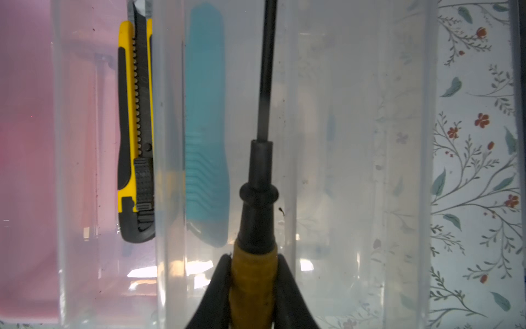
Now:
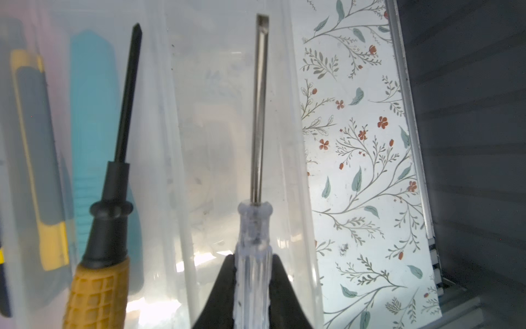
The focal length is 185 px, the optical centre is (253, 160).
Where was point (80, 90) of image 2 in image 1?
[197, 55]
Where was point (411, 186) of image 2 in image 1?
[511, 200]
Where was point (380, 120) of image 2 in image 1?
[479, 117]
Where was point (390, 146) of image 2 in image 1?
[489, 150]
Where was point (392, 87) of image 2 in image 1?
[502, 79]
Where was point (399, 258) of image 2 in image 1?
[481, 281]
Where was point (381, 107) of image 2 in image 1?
[483, 102]
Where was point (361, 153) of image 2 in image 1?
[448, 153]
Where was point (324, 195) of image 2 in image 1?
[396, 193]
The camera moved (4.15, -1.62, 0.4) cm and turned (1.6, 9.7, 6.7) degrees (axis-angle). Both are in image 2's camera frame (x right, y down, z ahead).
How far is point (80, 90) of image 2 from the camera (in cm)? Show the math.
Same point in image 1: (197, 55)
Lens distortion: small, but non-square pixels can throw off triangulation
Estimated depth ≈ 11.5 cm
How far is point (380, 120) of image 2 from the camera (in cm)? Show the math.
Same point in image 1: (479, 117)
Lens distortion: small
Corrected for the turn = (479, 117) rotated by (-1.6, -9.7, -6.7) degrees = (408, 109)
Disparity in x = 408 − 380 = 28 px
Pixels from centre = 408 − 253 = 155 px
Depth = (focal length × move right − pixels from centre × move ahead) / disparity = (185 × 4.15 − 155 × 0.4) / 28 = (767.75 − 62) / 28 = 705.75 / 28 = 25.2 cm
